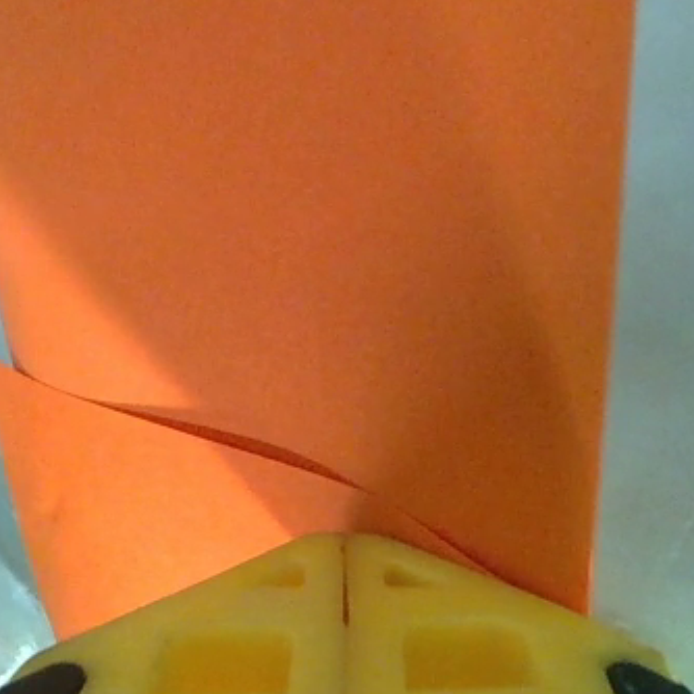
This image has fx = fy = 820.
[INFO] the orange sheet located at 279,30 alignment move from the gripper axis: left by 1 cm; up by 6 cm
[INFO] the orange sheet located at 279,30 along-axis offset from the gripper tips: 2 cm
